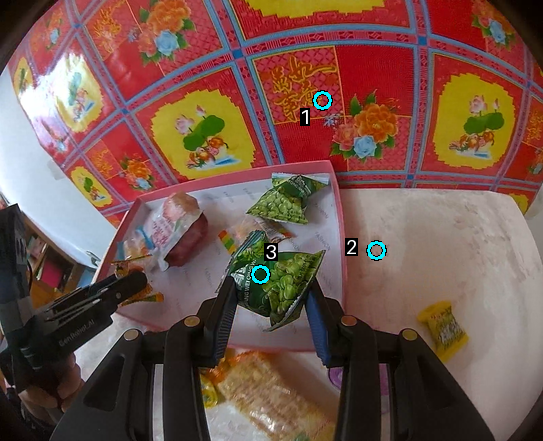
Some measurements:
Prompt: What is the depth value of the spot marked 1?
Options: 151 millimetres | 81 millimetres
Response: 151 millimetres

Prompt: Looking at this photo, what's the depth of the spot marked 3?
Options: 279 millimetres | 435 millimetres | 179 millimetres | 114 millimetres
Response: 114 millimetres

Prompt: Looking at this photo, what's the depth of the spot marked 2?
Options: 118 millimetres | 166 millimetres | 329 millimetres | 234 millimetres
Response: 166 millimetres

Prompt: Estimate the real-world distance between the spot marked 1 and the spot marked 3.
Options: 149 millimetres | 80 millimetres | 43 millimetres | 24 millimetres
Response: 149 millimetres

